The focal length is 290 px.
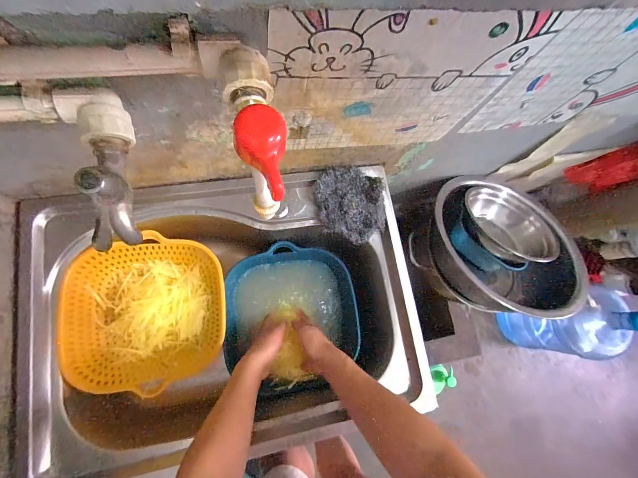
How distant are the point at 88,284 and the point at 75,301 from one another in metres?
0.042

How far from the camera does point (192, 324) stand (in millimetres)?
565

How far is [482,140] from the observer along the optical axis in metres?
0.565

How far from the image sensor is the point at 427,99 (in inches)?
14.51

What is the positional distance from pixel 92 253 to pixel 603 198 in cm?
122.9

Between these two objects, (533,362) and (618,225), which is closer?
(618,225)

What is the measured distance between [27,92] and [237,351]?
1.589 feet

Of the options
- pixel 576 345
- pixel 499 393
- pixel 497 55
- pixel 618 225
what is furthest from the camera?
pixel 499 393

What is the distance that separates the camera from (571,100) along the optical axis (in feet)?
1.458

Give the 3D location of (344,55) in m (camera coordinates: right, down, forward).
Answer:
(0.024, -0.174, 0.277)

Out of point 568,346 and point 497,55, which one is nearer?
point 497,55

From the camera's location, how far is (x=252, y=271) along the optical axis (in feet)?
1.979

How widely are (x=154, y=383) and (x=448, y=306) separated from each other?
74.4 centimetres

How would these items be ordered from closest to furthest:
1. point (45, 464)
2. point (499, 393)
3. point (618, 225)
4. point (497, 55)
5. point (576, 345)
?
point (497, 55) < point (45, 464) < point (618, 225) < point (576, 345) < point (499, 393)

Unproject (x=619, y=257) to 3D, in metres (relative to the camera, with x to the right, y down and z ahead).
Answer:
(1.017, 0.065, 0.989)

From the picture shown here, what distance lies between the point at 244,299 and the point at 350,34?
488 millimetres

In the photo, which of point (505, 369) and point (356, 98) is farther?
point (505, 369)

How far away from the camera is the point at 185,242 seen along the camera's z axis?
0.541 meters

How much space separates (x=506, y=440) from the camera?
118.9 centimetres

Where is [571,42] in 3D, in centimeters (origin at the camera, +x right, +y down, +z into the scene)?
(27.1, -21.1, 31.5)

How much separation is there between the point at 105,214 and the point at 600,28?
0.502 m

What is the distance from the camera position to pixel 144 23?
204 mm

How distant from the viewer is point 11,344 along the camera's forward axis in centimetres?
40.3
